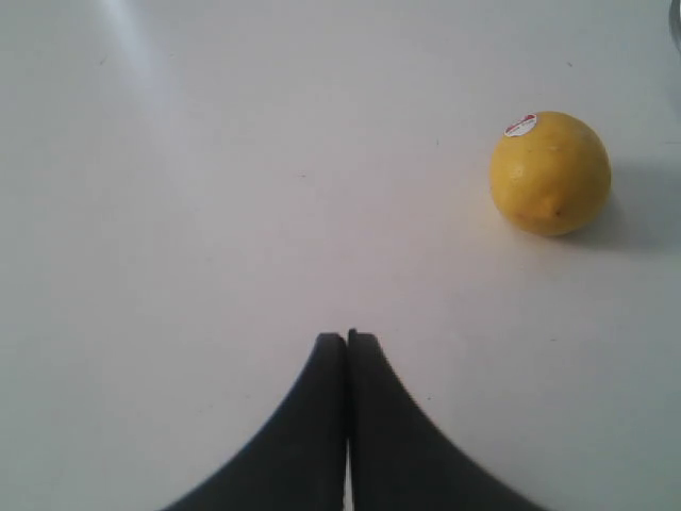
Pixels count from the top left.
Find the depth of the spot at <528, 59>.
Options: 175.3 cm | 379.1 cm | 37.5 cm | 81.1 cm
Answer:
37.5 cm
Length of the straight line joining the spot at <524, 290> and the spot at <219, 474>?
Options: 10.2 cm | 21.1 cm | 89.9 cm | 43.5 cm
Answer:
21.1 cm
Looking at this photo, is the spot at <569, 455> or the spot at <75, 169> farther from where the picture was taken?
Options: the spot at <569, 455> | the spot at <75, 169>
Answer:
the spot at <75, 169>
Is the spot at <101, 380> further back in the scene than the spot at <219, 474>?
Options: No | Yes
Answer:
Yes
